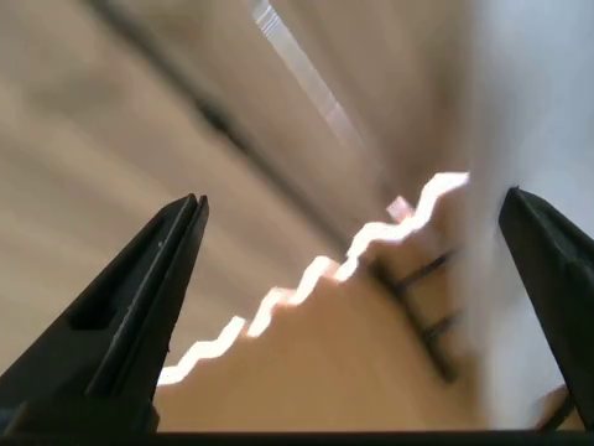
1. Is the spot at pixel [357, 379] nearer to the camera than the spot at pixel [107, 164], or the other way round?
a) the spot at pixel [357, 379] b) the spot at pixel [107, 164]
b)
2. Which is nearer in depth, the spot at pixel [142, 103] or the spot at pixel [364, 311]?
a) the spot at pixel [142, 103] b) the spot at pixel [364, 311]
a)
3. Where along the depth axis is the spot at pixel [441, 307], counting from the camera?
a) 0.562m b) 0.300m c) 1.053m
c)
4. Compared with the spot at pixel [443, 362], is the spot at pixel [64, 148] closer to the camera?
a) No b) Yes
b)
